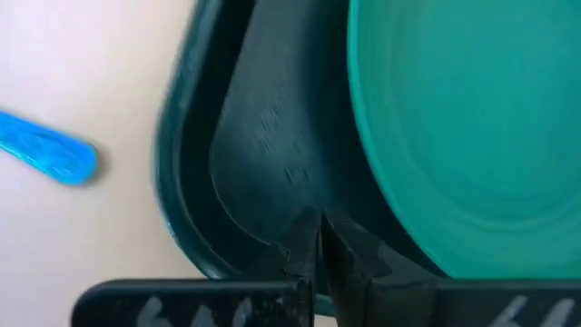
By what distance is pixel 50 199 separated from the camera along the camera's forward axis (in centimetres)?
12.5

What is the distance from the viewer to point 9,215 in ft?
0.399

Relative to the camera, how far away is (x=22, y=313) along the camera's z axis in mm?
125

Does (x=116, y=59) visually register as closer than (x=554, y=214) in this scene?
Yes

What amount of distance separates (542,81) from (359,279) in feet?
0.568

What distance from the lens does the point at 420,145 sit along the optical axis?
0.148 m

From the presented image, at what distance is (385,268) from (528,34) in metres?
0.171

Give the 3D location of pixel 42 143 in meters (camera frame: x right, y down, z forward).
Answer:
(-0.103, -0.010, 0.119)

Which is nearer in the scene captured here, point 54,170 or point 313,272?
point 313,272

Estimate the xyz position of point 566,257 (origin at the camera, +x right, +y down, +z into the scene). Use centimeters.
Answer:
(15.0, 5.0, 16.0)

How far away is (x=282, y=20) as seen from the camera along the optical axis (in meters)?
0.133

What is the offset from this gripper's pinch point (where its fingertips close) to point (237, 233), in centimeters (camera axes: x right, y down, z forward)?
(-3.5, 1.1, 2.2)

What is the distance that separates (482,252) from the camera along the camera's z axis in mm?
151

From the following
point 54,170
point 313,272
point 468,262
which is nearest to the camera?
point 313,272

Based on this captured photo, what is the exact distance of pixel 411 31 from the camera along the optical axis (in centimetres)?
14.0

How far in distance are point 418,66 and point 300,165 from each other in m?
0.077

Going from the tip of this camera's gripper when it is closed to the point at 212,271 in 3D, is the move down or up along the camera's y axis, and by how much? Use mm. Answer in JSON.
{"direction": "down", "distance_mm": 24}

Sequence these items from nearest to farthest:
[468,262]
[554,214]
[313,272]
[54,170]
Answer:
[313,272] → [54,170] → [468,262] → [554,214]

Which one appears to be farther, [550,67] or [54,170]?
[550,67]

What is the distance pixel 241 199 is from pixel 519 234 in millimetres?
154

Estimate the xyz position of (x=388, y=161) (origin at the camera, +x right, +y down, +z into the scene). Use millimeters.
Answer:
(45, -2, 137)

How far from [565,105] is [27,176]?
27.1 centimetres

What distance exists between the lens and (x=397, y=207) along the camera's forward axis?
133 mm

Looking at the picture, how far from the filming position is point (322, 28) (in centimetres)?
13.8

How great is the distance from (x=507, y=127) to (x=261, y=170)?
13.6 centimetres

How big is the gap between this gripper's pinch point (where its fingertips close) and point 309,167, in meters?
0.035

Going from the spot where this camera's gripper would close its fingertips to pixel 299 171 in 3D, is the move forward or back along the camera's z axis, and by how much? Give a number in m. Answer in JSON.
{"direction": "forward", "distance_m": 0.029}
